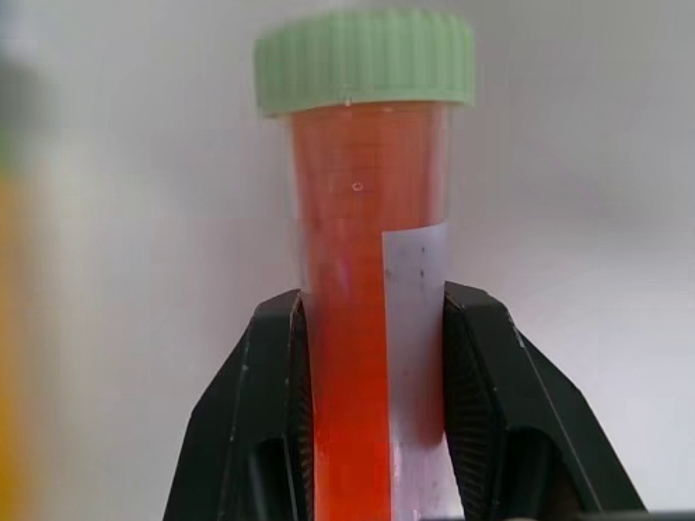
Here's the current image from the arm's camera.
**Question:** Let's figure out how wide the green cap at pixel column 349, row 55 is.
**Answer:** 1.1 cm

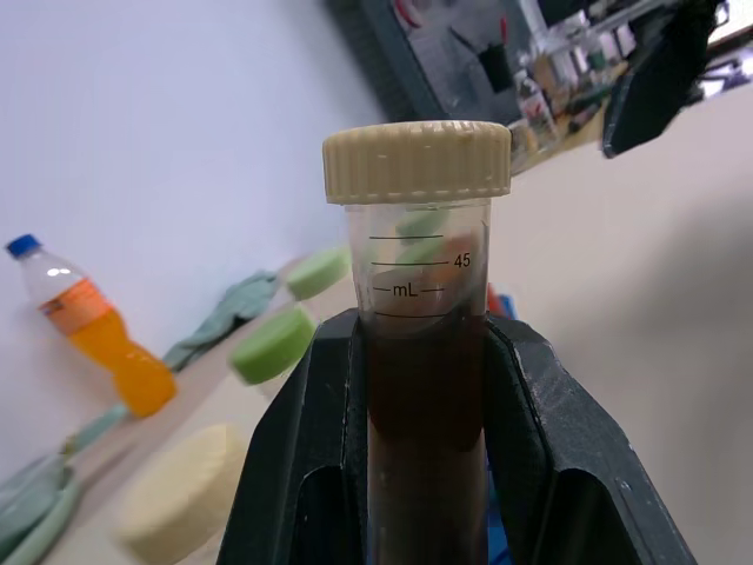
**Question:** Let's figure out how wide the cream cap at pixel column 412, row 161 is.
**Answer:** 1.2 cm

